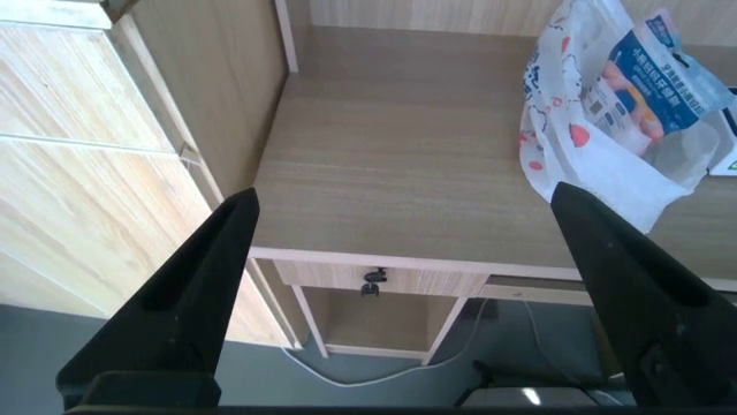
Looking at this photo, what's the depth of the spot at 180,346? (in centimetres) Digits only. 8.1
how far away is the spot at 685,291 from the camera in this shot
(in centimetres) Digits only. 8.4
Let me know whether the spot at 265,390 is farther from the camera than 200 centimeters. nope
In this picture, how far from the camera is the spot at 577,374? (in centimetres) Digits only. 100.8
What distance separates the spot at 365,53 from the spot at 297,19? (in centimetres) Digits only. 12.1
